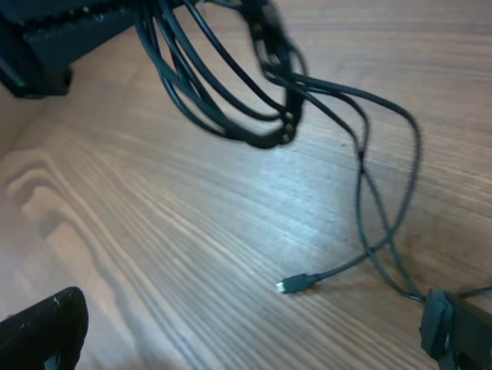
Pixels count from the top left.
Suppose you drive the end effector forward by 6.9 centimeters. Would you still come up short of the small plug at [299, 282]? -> Yes
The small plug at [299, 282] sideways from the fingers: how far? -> Right 31 millimeters
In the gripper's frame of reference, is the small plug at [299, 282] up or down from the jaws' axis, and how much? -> Down 130 millimeters
